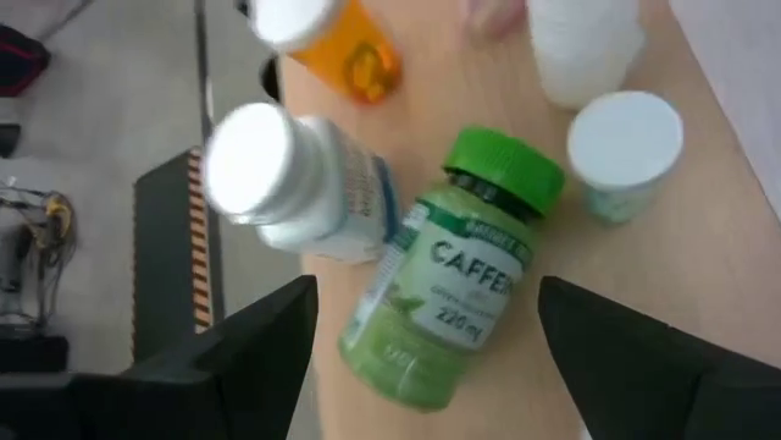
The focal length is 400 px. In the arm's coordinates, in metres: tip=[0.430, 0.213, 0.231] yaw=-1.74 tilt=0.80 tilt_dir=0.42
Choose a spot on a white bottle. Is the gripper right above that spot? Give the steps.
White bottle: pixel (580, 44)
Spot straight below the gripper: (459, 299)
Offset right in the image ≈ 0.046 m
Offset up in the image ≈ 0.077 m
Image right, in the arm's axes = (cos(yaw), sin(yaw)) = (cos(-1.74), sin(-1.74)) = (-0.168, -0.986)
Image up, in the arm's axes = (-sin(yaw), cos(yaw)) = (0.986, -0.168)
Move = offset right × image right + offset up × image up = 0.046 × (-0.168, -0.986) + 0.077 × (0.986, -0.168) = (0.068, -0.058) m
Target = tip + move = (0.430, 0.213) + (0.068, -0.058) = (0.498, 0.155) m
Distance to move = √(0.068² + (-0.058)²) = 0.089 m
Lined up (within 0.02 m)? 0.089 ≥ 0.02, so no
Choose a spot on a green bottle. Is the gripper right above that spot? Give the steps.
Green bottle: pixel (446, 287)
Spot straight below the gripper: (459, 299)
Offset right in the image ≈ -0.004 m
Offset up in the image ≈ 0.003 m
Image right, in the arm's axes = (cos(yaw), sin(yaw)) = (cos(-1.74), sin(-1.74)) = (-0.168, -0.986)
Image up, in the arm's axes = (-sin(yaw), cos(yaw)) = (0.986, -0.168)
Move = offset right × image right + offset up × image up = -0.004 × (-0.168, -0.986) + 0.003 × (0.986, -0.168) = (0.004, 0.003) m
Target = tip + move = (0.430, 0.213) + (0.004, 0.003) = (0.434, 0.216) m
Distance to move = √(0.004² + 0.003²) = 0.005 m
Lined up (within 0.02 m)? 0.005 < 0.02, so yes
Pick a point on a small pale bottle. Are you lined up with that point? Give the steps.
Small pale bottle: pixel (622, 154)
Spot straight below the gripper: (459, 299)
Offset right in the image ≈ 0.051 m
Offset up in the image ≈ 0.032 m
Image right, in the arm's axes = (cos(yaw), sin(yaw)) = (cos(-1.74), sin(-1.74)) = (-0.168, -0.986)
Image up, in the arm's axes = (-sin(yaw), cos(yaw)) = (0.986, -0.168)
Move = offset right × image right + offset up × image up = 0.051 × (-0.168, -0.986) + 0.032 × (0.986, -0.168) = (0.023, -0.056) m
Target = tip + move = (0.430, 0.213) + (0.023, -0.056) = (0.453, 0.157) m
Distance to move = √(0.023² + (-0.056)²) = 0.061 m
Lined up (within 0.02 m)? 0.061 ≥ 0.02, so no
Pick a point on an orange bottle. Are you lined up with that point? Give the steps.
Orange bottle: pixel (336, 44)
Spot straight below the gripper: (459, 299)
Offset right in the image ≈ -0.046 m
Offset up in the image ≈ 0.110 m
Image right, in the arm's axes = (cos(yaw), sin(yaw)) = (cos(-1.74), sin(-1.74)) = (-0.168, -0.986)
Image up, in the arm's axes = (-sin(yaw), cos(yaw)) = (0.986, -0.168)
Move = offset right × image right + offset up × image up = -0.046 × (-0.168, -0.986) + 0.110 × (0.986, -0.168) = (0.116, 0.027) m
Target = tip + move = (0.430, 0.213) + (0.116, 0.027) = (0.546, 0.240) m
Distance to move = √(0.116² + 0.027²) = 0.119 m
Lined up (within 0.02 m)? 0.119 ≥ 0.02, so no
